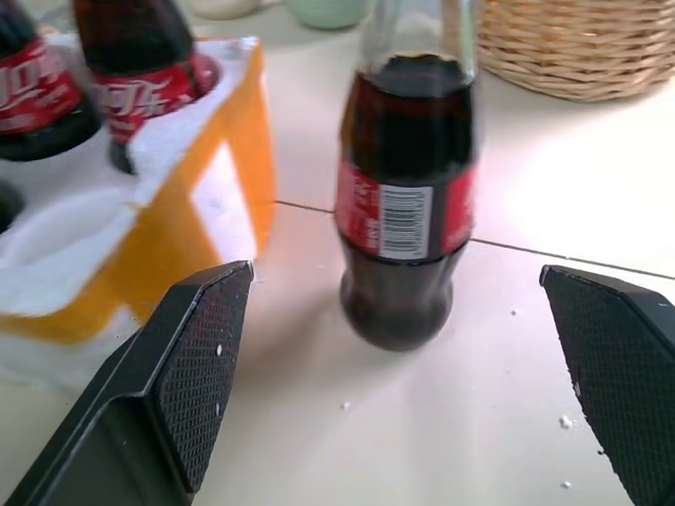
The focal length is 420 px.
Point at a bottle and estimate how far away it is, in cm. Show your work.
Position in the image: (404, 202)
Opposite edges: (338, 170), (474, 177)
Apparent size = sqrt((474 - 338)^2 + (177 - 170)^2) = 136 px
Physical size ≈ 4.5 cm
Depth = focal length * physical size / apparent size = 420 * 4.5 / 136 = 13.9 cm
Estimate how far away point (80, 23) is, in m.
0.160
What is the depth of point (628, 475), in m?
0.069
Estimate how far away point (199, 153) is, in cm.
16.3
